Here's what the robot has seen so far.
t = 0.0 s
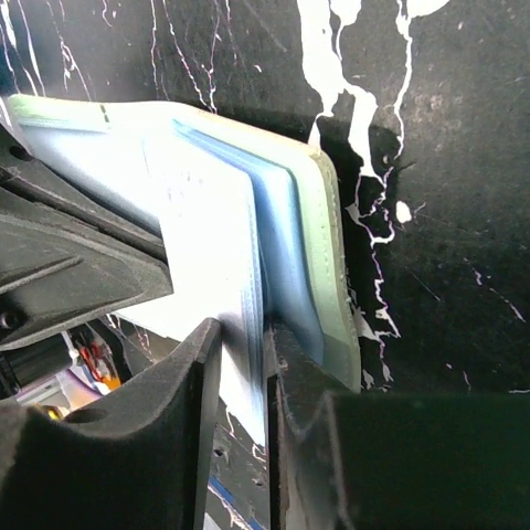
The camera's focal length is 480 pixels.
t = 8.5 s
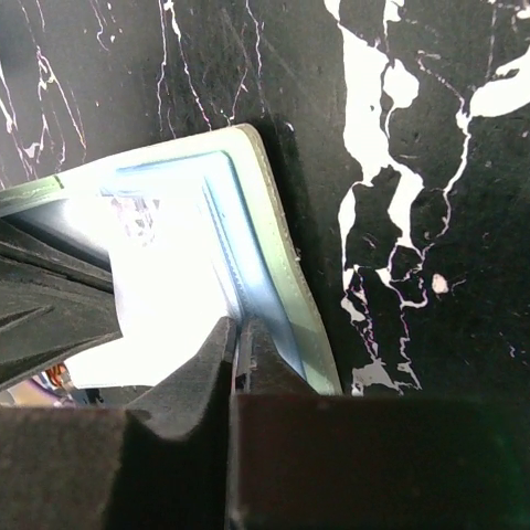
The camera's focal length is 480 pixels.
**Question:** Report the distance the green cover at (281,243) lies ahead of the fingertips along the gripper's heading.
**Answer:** 0.6 centimetres

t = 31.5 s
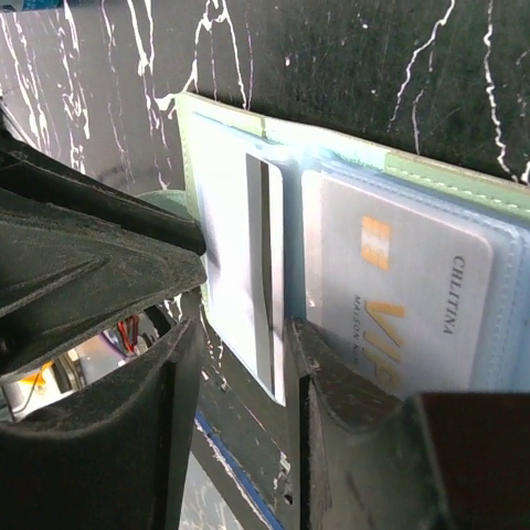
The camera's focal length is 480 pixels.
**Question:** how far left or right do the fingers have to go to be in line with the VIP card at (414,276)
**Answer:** Right 3.9 centimetres

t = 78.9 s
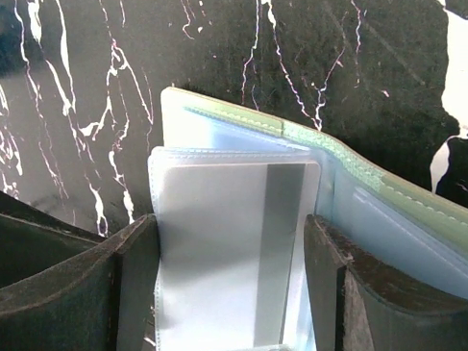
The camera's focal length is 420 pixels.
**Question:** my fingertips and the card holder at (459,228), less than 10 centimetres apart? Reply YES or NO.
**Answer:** YES

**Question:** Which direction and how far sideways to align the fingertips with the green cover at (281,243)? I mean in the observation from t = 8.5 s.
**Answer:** Right 1.3 centimetres

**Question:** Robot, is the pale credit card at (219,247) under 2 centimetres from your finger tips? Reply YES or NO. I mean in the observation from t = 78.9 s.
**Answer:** YES

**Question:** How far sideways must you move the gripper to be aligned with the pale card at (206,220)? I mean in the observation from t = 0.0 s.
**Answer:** Left 0.8 centimetres

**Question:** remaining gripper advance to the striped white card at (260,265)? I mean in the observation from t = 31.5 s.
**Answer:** 1.5 centimetres

